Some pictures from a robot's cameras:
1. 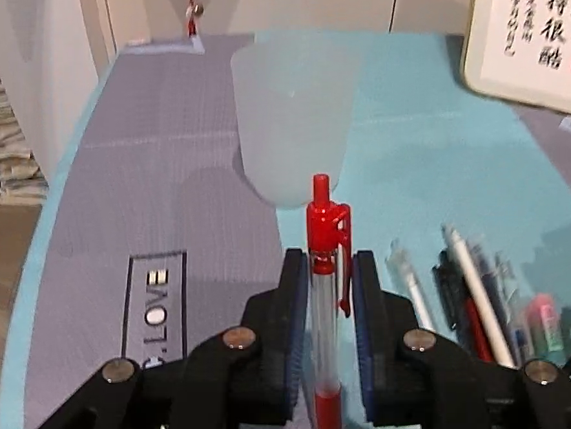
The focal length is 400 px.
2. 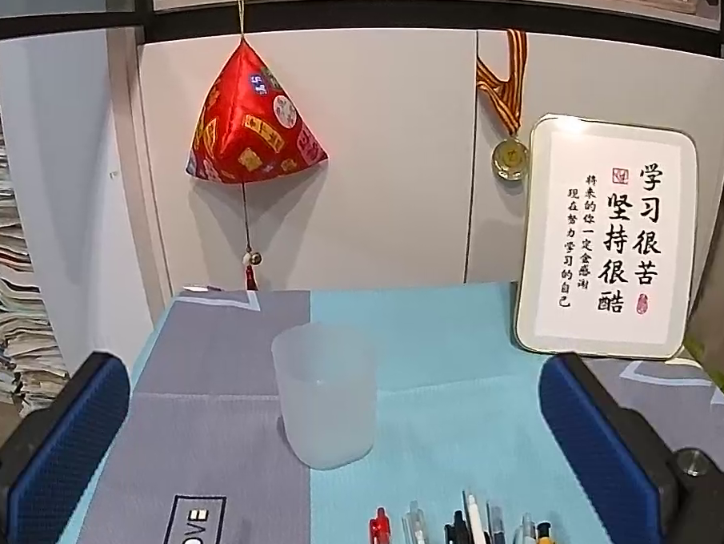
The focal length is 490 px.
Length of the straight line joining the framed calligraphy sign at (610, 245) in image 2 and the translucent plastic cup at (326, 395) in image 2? about 32.5 cm
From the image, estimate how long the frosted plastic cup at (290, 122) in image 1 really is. about 11.8 cm
